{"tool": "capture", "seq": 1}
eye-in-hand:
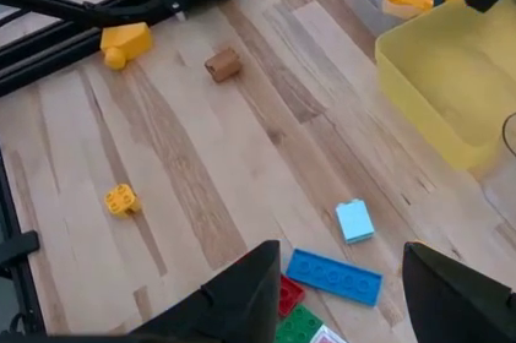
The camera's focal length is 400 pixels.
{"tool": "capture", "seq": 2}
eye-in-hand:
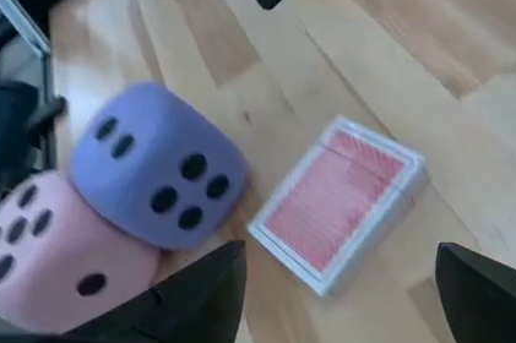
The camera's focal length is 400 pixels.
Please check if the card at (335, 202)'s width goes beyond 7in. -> No.
